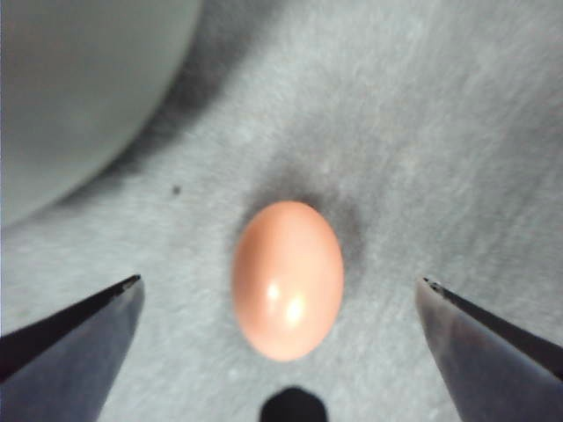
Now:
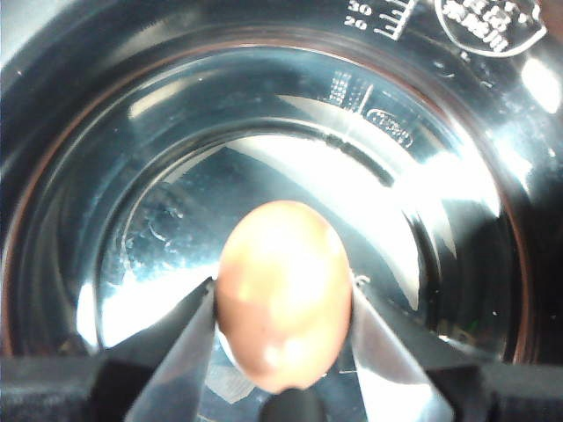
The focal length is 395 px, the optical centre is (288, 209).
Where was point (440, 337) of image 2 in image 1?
on the gripper
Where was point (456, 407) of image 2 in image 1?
on the gripper
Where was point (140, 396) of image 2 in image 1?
on the gripper
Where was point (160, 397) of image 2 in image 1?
on the gripper
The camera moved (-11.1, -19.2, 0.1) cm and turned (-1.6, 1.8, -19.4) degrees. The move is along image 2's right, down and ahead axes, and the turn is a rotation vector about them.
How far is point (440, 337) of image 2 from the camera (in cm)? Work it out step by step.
In image 1: it moves with the camera, so can't triangulate
Depth by eye ≈ 9.3 cm
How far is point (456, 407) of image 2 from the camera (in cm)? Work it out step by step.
In image 1: it moves with the camera, so can't triangulate
Depth by eye ≈ 7.7 cm
